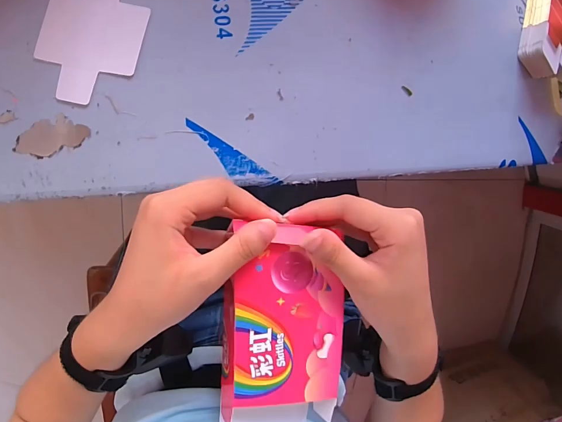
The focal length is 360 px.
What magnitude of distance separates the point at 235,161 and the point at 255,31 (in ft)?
0.371

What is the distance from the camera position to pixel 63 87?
0.799 ft

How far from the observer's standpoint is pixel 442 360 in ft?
3.679

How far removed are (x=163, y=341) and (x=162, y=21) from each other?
26.1cm

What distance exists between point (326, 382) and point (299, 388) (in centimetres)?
1.8

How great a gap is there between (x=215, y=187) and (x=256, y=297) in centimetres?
7.1

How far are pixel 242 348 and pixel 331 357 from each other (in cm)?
6.0

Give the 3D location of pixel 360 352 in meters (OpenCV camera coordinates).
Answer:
(0.076, 0.123, 0.294)

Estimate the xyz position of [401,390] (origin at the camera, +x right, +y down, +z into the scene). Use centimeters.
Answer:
(11.0, 14.7, 26.2)

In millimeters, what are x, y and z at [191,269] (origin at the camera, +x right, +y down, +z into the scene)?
(-47, 32, 186)

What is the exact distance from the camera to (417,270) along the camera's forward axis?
0.205 meters

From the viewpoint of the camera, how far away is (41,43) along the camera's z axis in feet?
0.753

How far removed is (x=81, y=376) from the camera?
8.32 inches

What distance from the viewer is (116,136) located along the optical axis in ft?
0.868

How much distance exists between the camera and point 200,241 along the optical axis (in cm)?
24.5

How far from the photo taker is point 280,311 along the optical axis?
0.217 meters

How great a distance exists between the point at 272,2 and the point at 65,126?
0.210 metres

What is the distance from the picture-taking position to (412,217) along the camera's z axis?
8.01 inches
